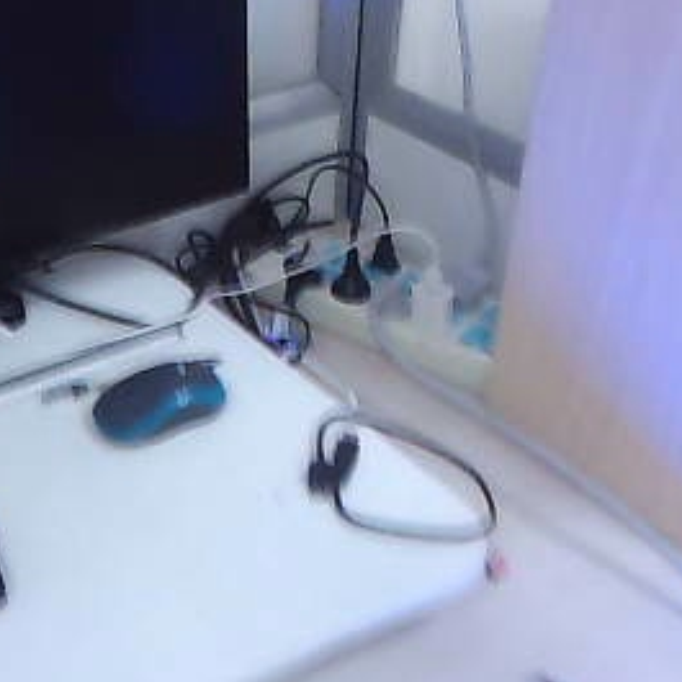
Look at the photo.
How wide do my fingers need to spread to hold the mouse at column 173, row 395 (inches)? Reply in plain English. The mouse at column 173, row 395 measures 1.9 inches across.
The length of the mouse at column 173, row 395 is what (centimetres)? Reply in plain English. The actual length of the mouse at column 173, row 395 is close to 9.3 centimetres.
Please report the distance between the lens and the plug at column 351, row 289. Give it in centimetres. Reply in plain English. The plug at column 351, row 289 appears at a camera distance of 103.5 centimetres.
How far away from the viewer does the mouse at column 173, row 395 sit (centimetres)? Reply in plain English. The camera sees the mouse at column 173, row 395 at a depth of 82.4 centimetres.
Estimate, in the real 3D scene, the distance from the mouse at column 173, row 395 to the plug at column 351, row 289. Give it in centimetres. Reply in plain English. The distance from the mouse at column 173, row 395 to the plug at column 351, row 289 is 26.5 centimetres.
